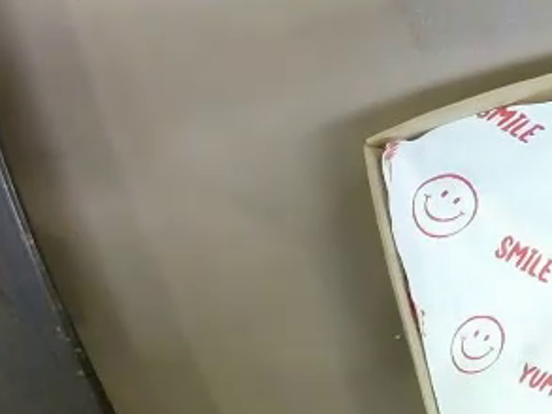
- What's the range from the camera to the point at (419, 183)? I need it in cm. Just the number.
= 17.9
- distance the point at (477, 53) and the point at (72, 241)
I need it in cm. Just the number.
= 12.2
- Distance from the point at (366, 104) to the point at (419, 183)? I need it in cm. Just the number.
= 2.6
